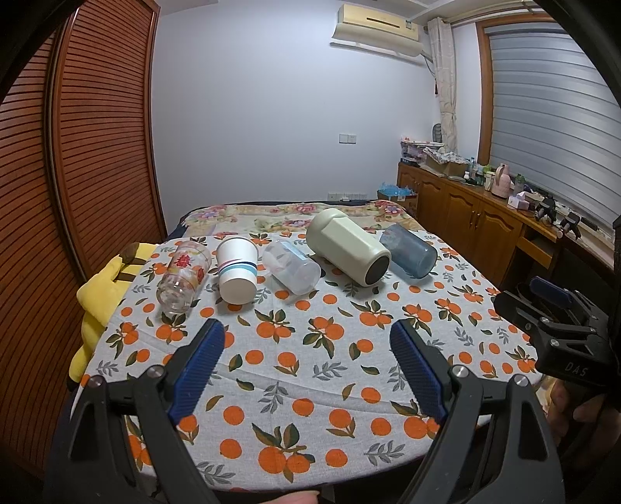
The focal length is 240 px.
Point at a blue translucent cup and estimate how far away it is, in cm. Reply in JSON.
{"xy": [409, 250], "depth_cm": 39.0}
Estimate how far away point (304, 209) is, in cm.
148.4
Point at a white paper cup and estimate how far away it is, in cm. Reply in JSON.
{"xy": [236, 269], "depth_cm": 31.2}
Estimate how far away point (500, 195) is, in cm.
124.4
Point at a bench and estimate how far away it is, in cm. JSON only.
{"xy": [311, 387], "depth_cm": 22.1}
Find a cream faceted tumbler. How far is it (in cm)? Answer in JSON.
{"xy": [346, 248], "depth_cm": 36.3}
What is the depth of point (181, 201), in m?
2.14
